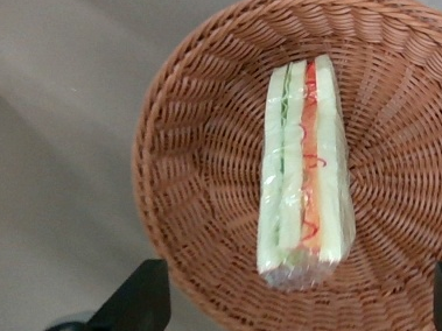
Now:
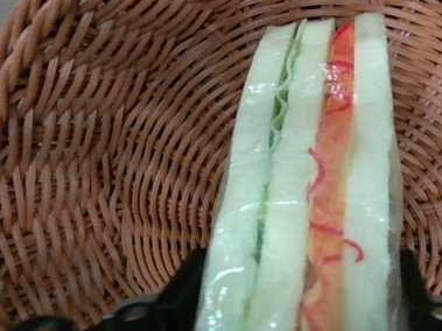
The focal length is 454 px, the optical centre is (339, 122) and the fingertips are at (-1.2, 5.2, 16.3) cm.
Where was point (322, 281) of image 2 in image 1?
[310, 175]
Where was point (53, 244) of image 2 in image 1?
[177, 200]
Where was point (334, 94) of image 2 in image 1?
[308, 98]
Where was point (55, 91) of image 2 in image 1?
[172, 118]
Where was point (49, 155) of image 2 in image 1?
[171, 152]
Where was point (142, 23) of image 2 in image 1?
[210, 77]
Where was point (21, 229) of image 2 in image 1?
[163, 192]
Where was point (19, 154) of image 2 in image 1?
[159, 152]
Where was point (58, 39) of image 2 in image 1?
[174, 92]
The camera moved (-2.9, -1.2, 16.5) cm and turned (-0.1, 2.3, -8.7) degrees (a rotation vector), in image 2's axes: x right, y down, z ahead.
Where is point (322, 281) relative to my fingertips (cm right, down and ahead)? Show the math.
In image 1: (310, 175)
Lens distortion: small
With the camera's turn undone = (310, 175) rotated by (0.1, -2.3, 8.7) degrees = (284, 168)
Parallax in y = 168 - 281 = -113 px
Pixels from centre = 168 - 122 = 46 px
Depth = (focal length * move down - pixels from centre * move ahead) / parallax = (454 * (-1.2) - 46 * 16.5) / (-113) = (-544.8 - 759) / (-113) = -1303.8 / (-113) = 11.5 cm
Right of the camera = (x - centre x) * depth / focal length = (322 - 339) * 11.5 / 454 = -0.4 cm
Down from the camera = (y - centre y) * depth / focal length = (281 - 122) * 11.5 / 454 = 4.0 cm
From the fingertips = (right, down, depth) - fingertips = (-0.4, 4.0, 11.5) - (-1.2, 5.2, 16.3) = (0.8, -1.2, -4.8) cm
Would closing now pinch that exact spot? no
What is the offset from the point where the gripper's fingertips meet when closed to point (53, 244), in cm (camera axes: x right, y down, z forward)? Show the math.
In image 1: (177, 200)
Lens distortion: small
With the camera's turn undone = (177, 200) rotated by (0.1, -2.3, 8.7) degrees = (146, 173)
Parallax in x = 146 - 53 = 93 px
Pixels from centre = 146 - 339 = -193 px
Depth = (focal length * move right - pixels from centre * move ahead) / parallax = (454 * (-2.9) - (-193) * 16.5) / 93 = (-1316.6 - (-3184.5)) / 93 = 1867.9 / 93 = 20.1 cm
Right of the camera = (x - centre x) * depth / focal length = (53 - 339) * 20.1 / 454 = -12.7 cm
Down from the camera = (y - centre y) * depth / focal length = (244 - 122) * 20.1 / 454 = 5.4 cm
From the fingertips = (right, down, depth) - fingertips = (-12.7, 5.4, 20.1) - (-1.2, 5.2, 16.3) = (-11.5, 0.2, 3.8) cm
Would closing now pinch that exact spot? no
